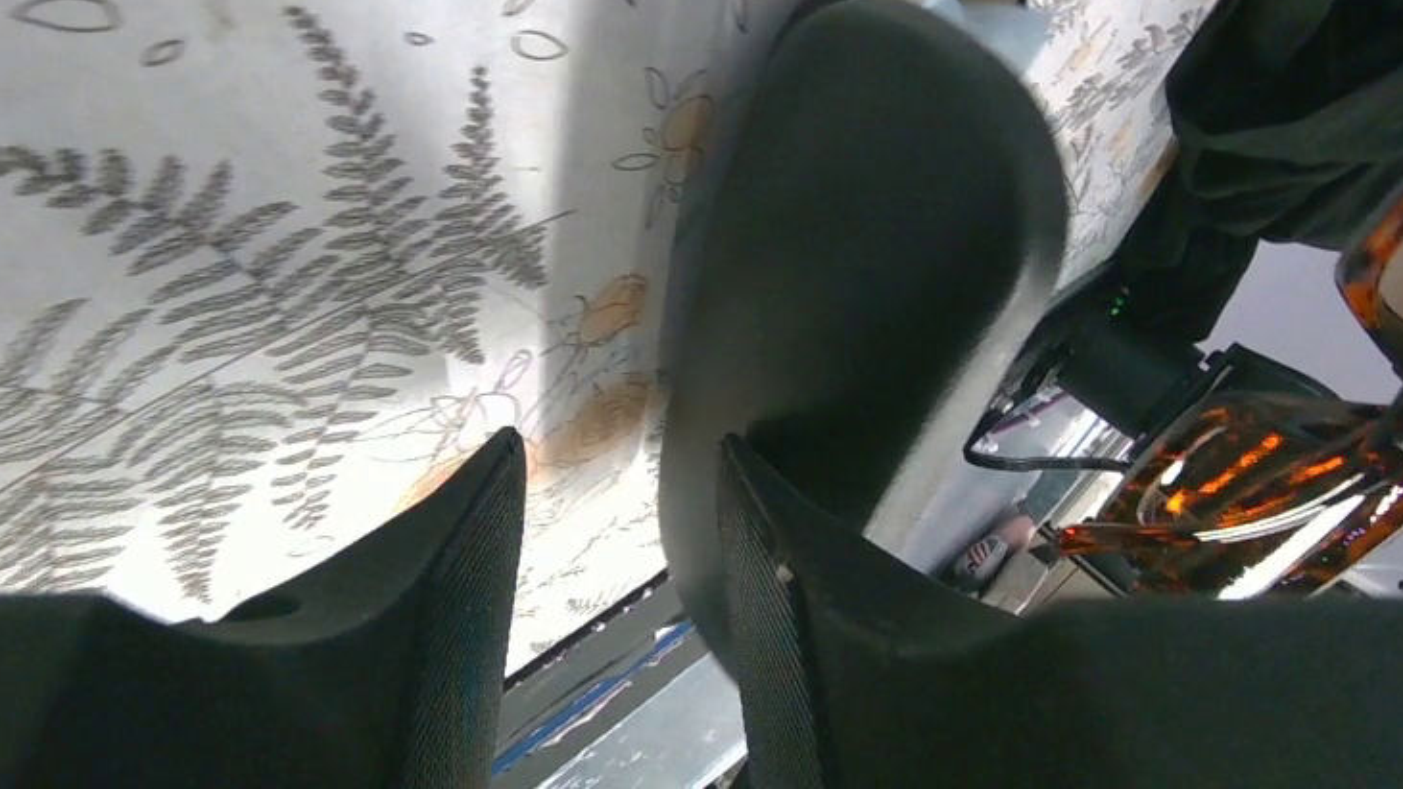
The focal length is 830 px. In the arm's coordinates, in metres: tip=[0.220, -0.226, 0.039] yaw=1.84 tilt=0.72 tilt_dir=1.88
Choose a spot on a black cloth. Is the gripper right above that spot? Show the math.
Black cloth: at (1304, 79)
Going straight down, the gripper lands at: (520, 342)
Offset right in the picture ~ 0.338 m
Offset up in the picture ~ -0.050 m (as if seen from straight overhead; perspective puts the point's pixel above the landing spot)
Picture right, in the arm's axes = (cos(yaw), sin(yaw)) = (cos(1.84), sin(1.84)) = (-0.266, 0.964)
Picture up, in the arm's axes = (-sin(yaw), cos(yaw)) = (-0.964, -0.266)
Move = offset right * picture right + offset up * picture up = 0.338 * (-0.266, 0.964) + (-0.050) * (-0.964, -0.266) = (-0.042, 0.339) m
Target = tip + move = (0.220, -0.226) + (-0.042, 0.339) = (0.178, 0.113) m
Distance to move = sqrt((-0.042)**2 + 0.339**2) = 0.342 m
Lined up (within 0.02 m)? 0.342 >= 0.02, so no
